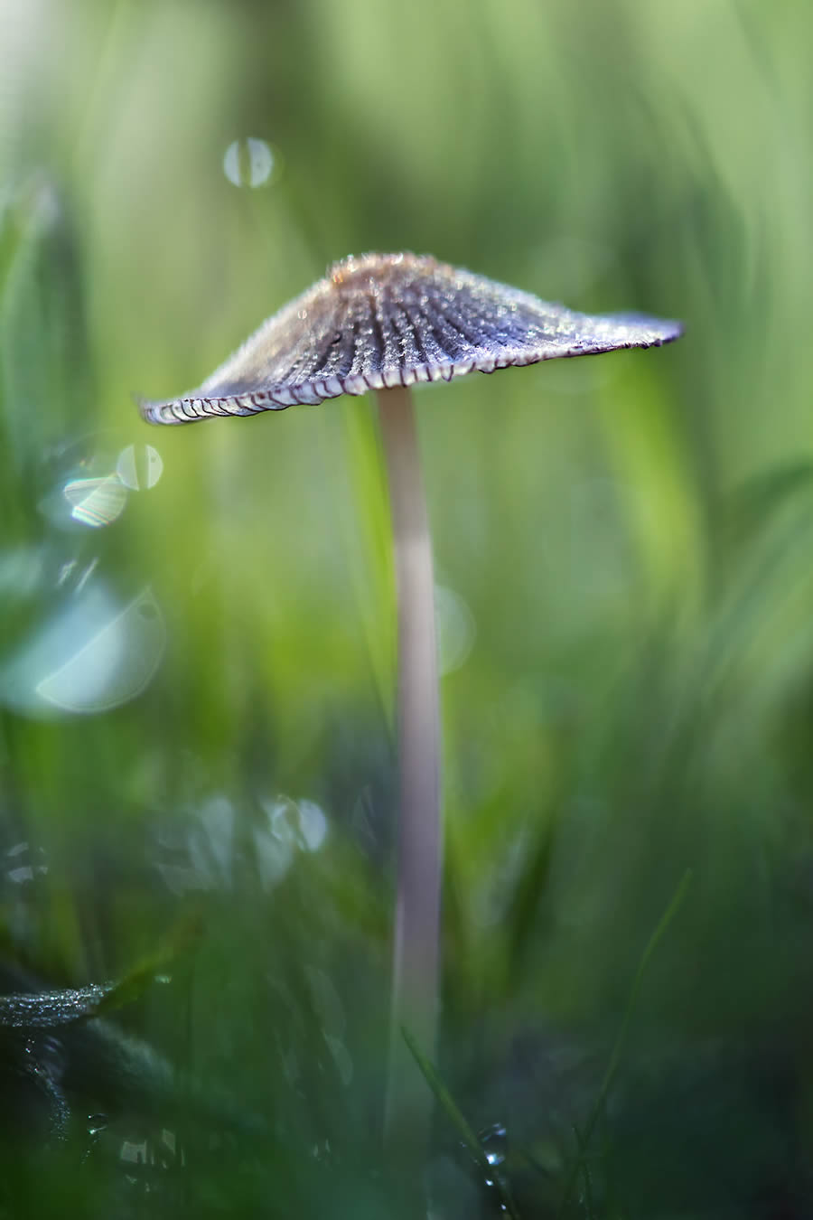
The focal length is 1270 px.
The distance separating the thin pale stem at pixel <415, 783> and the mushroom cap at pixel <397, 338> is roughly 2.0 centimeters.
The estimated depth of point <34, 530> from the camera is 6.7 centimeters.
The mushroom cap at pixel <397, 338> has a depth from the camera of 5.7 centimeters.
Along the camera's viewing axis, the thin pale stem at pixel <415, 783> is 5.8 centimeters out.
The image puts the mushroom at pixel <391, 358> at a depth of 5.5 centimeters.
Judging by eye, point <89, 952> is 5.8 centimeters from the camera.
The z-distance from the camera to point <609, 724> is 7.4 centimeters.
